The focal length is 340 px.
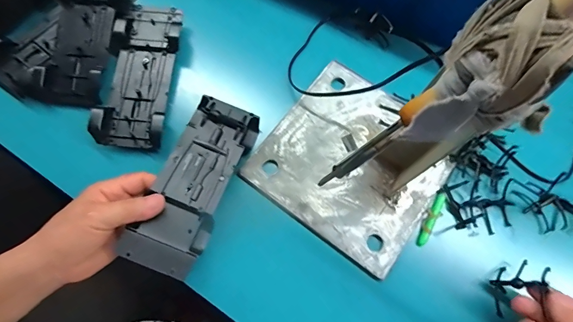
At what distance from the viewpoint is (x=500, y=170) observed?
0.40 meters

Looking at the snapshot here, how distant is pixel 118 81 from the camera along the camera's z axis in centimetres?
41.5

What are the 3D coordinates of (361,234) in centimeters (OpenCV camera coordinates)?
(8.2, 8.0, 37.2)

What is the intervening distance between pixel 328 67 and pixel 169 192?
0.831 ft

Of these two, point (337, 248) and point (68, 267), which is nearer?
point (68, 267)

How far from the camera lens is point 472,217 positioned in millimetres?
382

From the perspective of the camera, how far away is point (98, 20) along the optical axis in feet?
1.40

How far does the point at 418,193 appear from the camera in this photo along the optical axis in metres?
0.39

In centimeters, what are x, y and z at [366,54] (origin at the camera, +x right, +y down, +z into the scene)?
(10.7, -14.3, 45.8)

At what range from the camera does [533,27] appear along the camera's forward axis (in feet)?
0.51

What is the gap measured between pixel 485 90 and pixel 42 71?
45.5 centimetres

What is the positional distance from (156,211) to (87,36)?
0.837 ft

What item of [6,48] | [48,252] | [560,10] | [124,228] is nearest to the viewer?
[560,10]

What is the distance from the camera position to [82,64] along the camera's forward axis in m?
0.42

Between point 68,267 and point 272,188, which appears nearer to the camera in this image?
point 68,267

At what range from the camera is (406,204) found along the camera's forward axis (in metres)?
0.38

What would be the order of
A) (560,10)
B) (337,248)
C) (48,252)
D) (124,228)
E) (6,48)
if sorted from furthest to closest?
(6,48) → (337,248) → (124,228) → (48,252) → (560,10)

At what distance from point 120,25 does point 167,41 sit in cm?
5.8

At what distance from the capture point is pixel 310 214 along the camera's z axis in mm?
378

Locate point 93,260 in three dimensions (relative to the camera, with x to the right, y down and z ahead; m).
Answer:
(-0.184, 0.095, 0.324)

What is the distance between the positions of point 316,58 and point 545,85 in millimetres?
321

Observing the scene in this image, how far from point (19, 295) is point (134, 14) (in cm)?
34.3

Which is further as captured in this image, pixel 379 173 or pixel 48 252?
pixel 379 173
